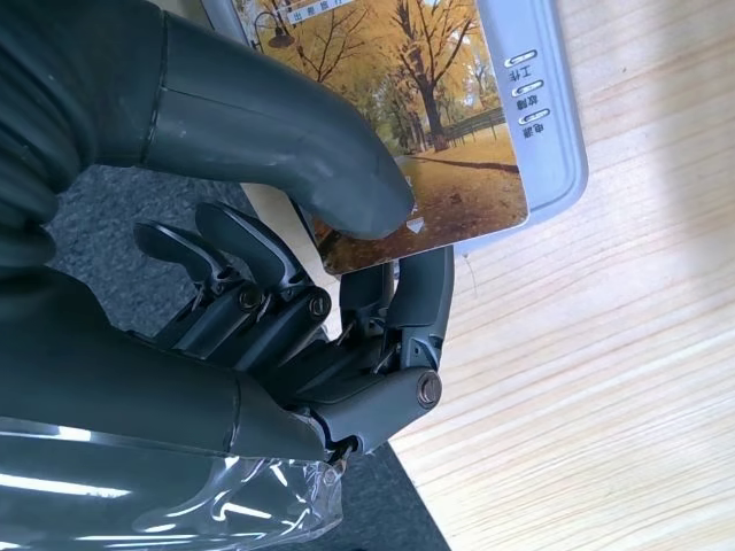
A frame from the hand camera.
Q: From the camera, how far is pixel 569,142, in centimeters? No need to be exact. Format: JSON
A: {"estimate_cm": 19}
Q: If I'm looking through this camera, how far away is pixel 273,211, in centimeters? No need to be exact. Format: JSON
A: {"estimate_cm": 22}
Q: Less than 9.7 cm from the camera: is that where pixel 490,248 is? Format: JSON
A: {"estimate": false}
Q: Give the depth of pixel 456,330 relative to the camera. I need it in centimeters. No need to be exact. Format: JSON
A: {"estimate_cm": 25}
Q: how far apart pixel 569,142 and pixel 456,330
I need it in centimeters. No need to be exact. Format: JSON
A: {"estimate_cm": 10}
